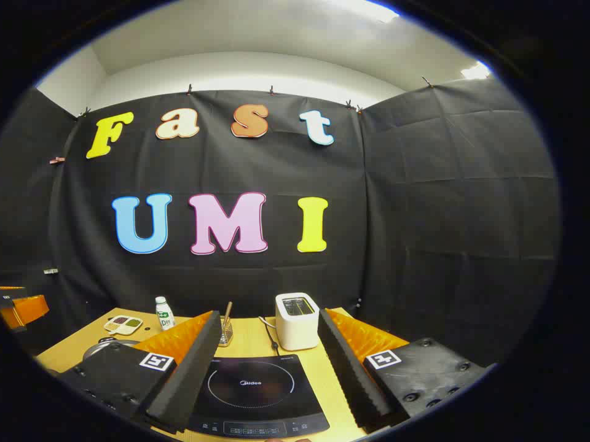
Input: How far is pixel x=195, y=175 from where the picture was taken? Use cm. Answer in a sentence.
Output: Measured from the camera, pixel x=195, y=175 is 86.8 cm away.
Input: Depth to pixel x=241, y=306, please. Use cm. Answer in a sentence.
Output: The depth of pixel x=241, y=306 is 88.3 cm.
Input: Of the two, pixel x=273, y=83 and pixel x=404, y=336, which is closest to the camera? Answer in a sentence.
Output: Between pixel x=273, y=83 and pixel x=404, y=336, the one that comes first in depth is pixel x=404, y=336.
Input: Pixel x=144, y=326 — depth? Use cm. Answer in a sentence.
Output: Pixel x=144, y=326 sits 52.6 cm from the camera.
